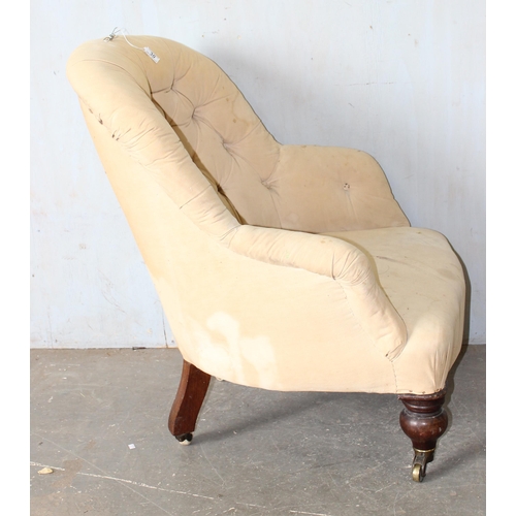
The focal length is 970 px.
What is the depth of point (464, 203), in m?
2.30
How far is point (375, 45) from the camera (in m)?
2.21
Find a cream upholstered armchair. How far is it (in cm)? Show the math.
Location: (268, 243)
Endpoints: (73, 54), (445, 416)
Size in the image = sqrt((445 - 73)^2 + (416 - 54)^2) = 519 px
Physical size: about 92.4 cm
Distance = focal length * physical size / size in the image = 970 * 92.4 / 519 = 172.7 cm
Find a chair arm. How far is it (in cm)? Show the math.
Location: (335, 269)
Endpoints: (240, 226), (406, 327)
Size in the image = sqrt((406 - 240)^2 + (327 - 226)^2) = 194 px
Physical size: about 32.3 cm
Distance = focal length * physical size / size in the image = 970 * 32.3 / 194 = 161.5 cm
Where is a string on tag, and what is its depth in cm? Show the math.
Location: (133, 45)
Endpoints: (111, 32), (159, 59)
Size in the image = sqrt((159 - 111)^2 + (59 - 32)^2) = 55 px
Physical size: about 10.5 cm
Distance = focal length * physical size / size in the image = 970 * 10.5 / 55 = 185.2 cm
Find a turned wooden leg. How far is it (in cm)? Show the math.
Location: (423, 427)
Endpoints: (420, 481), (425, 394)
Size in the image = sqrt((425 - 420)^2 + (481 - 394)^2) = 87 px
Physical size: about 15.5 cm
Distance = focal length * physical size / size in the image = 970 * 15.5 / 87 = 172.8 cm
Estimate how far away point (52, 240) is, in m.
2.44
